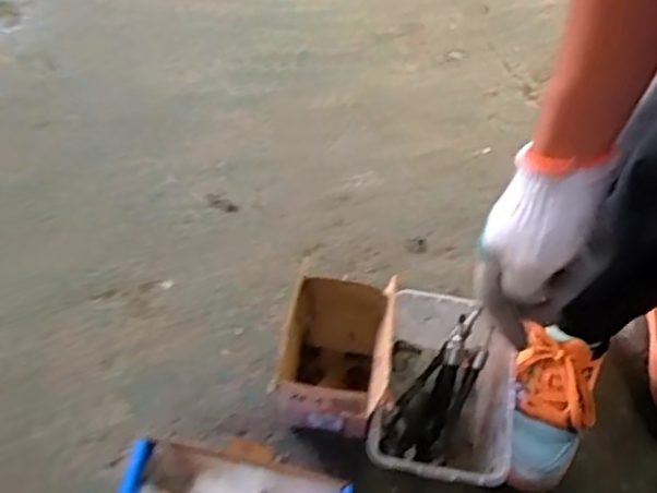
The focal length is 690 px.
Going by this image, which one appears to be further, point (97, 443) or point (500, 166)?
point (500, 166)

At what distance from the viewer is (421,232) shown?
3.184ft

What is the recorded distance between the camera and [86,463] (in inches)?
32.42

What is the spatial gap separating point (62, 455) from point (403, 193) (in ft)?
1.848

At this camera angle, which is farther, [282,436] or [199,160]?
[199,160]

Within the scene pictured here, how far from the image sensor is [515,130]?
103.4 centimetres

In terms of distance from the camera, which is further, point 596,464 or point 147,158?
point 147,158

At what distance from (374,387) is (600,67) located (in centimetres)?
42.2

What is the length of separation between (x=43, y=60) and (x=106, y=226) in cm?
32.2

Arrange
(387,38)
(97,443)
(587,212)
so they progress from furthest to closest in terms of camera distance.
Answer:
1. (387,38)
2. (97,443)
3. (587,212)

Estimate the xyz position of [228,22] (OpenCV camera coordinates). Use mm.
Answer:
(-161, -362, 1104)

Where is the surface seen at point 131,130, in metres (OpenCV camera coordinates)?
(-0.293, -0.173, 1.017)

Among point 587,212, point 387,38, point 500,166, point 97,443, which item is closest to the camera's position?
point 587,212

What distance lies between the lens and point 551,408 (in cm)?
78.6

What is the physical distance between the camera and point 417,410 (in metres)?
0.817

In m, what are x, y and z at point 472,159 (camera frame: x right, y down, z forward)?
(0.211, -0.128, 1.009)

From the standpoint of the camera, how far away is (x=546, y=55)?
3.612 ft

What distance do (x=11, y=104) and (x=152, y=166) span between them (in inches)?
9.81

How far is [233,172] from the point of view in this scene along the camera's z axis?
100.1 cm

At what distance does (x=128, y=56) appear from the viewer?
1.084 m

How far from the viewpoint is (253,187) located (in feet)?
3.261

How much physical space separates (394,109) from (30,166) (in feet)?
1.777

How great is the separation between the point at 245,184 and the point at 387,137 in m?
0.224
